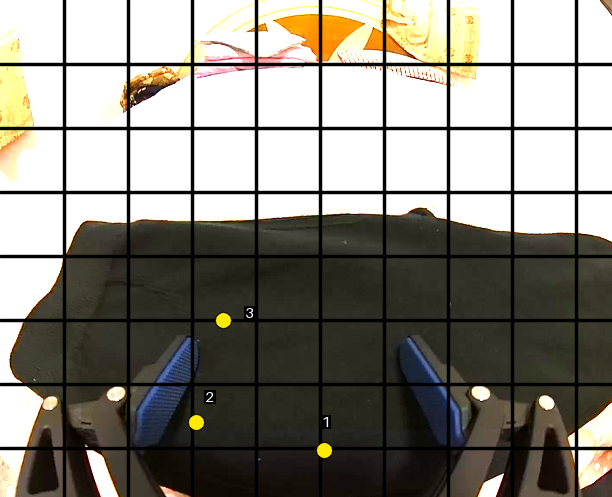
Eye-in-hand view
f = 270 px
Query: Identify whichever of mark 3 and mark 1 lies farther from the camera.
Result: mark 3
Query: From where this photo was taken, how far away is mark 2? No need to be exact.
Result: 3 inches
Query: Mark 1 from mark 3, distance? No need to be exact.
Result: 3 inches
